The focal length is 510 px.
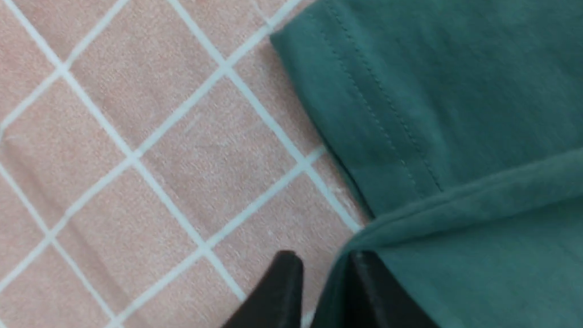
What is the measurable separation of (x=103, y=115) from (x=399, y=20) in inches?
3.97

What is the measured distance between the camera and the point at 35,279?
19.3 cm

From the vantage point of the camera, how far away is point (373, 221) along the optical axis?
5.77 inches

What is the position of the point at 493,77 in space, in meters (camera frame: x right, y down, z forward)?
(0.052, -0.022, 0.132)

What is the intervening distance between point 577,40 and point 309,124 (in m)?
0.074

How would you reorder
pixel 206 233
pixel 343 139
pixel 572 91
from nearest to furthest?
pixel 572 91
pixel 343 139
pixel 206 233

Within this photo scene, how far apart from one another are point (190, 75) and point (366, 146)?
0.197ft

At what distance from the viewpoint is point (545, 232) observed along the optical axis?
0.427 feet

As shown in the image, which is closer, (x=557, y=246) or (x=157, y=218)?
(x=557, y=246)

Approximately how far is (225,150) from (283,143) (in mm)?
19

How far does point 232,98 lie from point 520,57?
0.083 metres

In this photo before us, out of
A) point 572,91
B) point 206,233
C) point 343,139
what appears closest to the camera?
point 572,91

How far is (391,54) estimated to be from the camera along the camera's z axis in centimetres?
13.8

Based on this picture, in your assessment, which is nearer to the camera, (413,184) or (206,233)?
(413,184)

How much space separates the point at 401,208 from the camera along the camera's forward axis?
5.63 inches

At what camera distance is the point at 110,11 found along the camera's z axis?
0.167 meters

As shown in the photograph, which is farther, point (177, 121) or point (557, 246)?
point (177, 121)

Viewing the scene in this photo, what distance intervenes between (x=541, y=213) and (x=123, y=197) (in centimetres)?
12.9

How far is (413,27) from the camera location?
135mm

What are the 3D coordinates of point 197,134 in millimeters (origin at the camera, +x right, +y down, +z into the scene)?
(-30, -9, 164)

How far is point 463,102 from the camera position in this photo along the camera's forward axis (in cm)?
13.5

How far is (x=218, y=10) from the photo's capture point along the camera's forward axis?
15.6 cm

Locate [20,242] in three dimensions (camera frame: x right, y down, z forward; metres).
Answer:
(-0.098, 0.028, 0.192)
